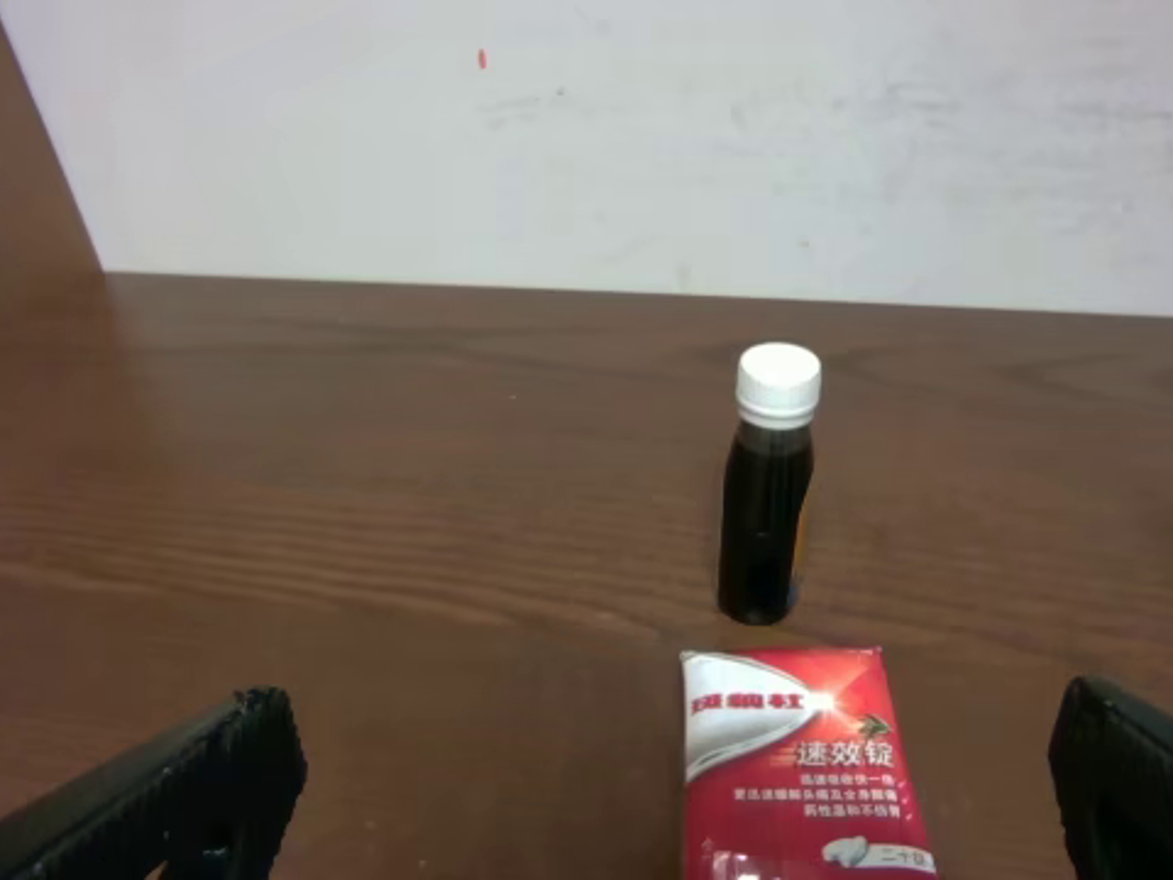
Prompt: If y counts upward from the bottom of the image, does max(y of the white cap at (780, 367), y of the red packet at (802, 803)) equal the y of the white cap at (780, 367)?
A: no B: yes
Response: B

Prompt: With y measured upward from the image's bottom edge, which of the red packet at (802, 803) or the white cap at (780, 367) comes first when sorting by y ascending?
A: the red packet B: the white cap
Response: A

